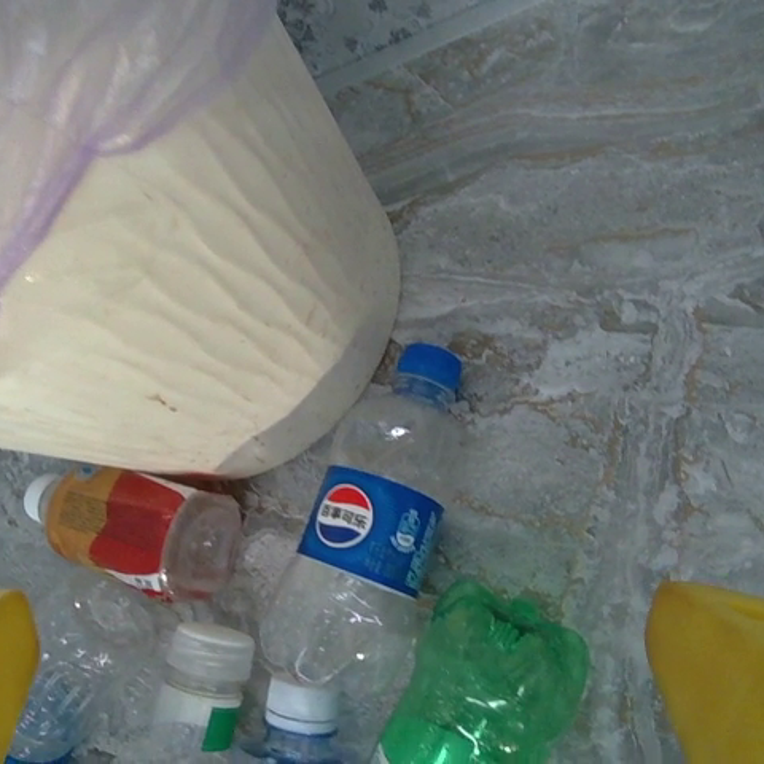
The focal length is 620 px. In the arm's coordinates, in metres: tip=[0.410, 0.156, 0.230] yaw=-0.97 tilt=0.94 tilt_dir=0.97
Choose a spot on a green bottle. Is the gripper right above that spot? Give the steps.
Green bottle: pixel (498, 677)
Spot straight below the gripper: (540, 633)
Error right in the picture ≈ -0.015 m
Error up in the picture ≈ -0.014 m
Picture right, in the arm's axes = (cos(yaw), sin(yaw)) = (cos(-0.97), sin(-0.97)) = (0.565, -0.825)
Picture up, in the arm's axes = (-sin(yaw), cos(yaw)) = (0.825, 0.565)
Move = error right × picture right + error up × picture up = -0.015 × (0.565, -0.825) + (-0.014) × (0.825, 0.565) = (-0.020, 0.004) m
Goal = tip + move = (0.410, 0.156) + (-0.020, 0.004) = (0.390, 0.160) m
Length of the move = √((-0.020)² + 0.004²) = 0.02040 m
Lined up (within 0.02 m)? 0.02040 ≥ 0.02, so no
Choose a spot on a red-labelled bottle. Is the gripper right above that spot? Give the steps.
Red-labelled bottle: pixel (163, 537)
Spot straight below the gripper: (540, 633)
Error right in the picture ≈ -0.168 m
Error up in the picture ≈ 0.048 m
Picture right, in the arm's axes = (cos(yaw), sin(yaw)) = (cos(-0.97), sin(-0.97)) = (0.565, -0.825)
Picture up, in the arm's axes = (-sin(yaw), cos(yaw)) = (0.825, 0.565)
Move = error right × picture right + error up × picture up = -0.168 × (0.565, -0.825) + 0.048 × (0.825, 0.565) = (-0.055, 0.166) m
Goal = tip + move = (0.410, 0.156) + (-0.055, 0.166) = (0.355, 0.322) m
Length of the move = √((-0.055)² + 0.166²) = 0.175 m
Lined up (within 0.02 m)? 0.175 ≥ 0.02, so no
